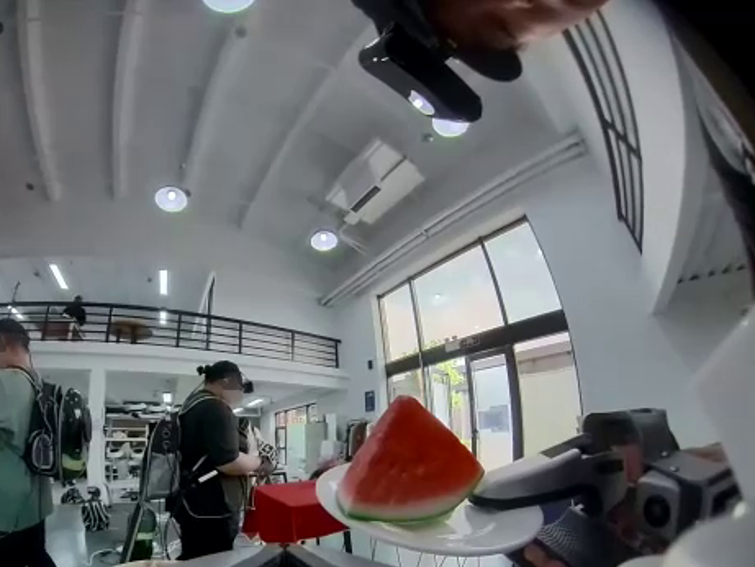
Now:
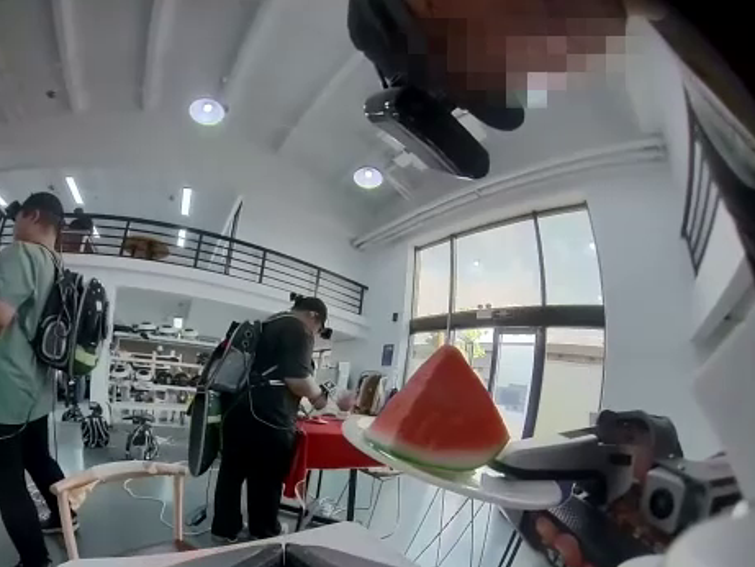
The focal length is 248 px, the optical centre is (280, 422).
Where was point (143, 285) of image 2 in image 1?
[130, 368]
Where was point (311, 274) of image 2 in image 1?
[286, 337]
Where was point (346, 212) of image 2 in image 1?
[309, 274]
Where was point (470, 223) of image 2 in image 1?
[424, 263]
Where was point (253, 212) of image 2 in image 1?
[225, 287]
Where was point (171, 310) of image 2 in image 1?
[159, 387]
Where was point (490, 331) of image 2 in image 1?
[461, 360]
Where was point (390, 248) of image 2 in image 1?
[355, 300]
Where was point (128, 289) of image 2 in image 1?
[116, 372]
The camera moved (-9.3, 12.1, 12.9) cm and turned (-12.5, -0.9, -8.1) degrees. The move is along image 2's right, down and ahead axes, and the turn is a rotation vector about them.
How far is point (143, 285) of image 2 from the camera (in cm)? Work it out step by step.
Match in image 1: (130, 368)
Lens distortion: too large to triangulate
Depth ≈ 351.7 cm
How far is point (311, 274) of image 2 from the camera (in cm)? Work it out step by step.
Match in image 1: (286, 337)
Lens distortion: too large to triangulate
Depth ≈ 486.9 cm
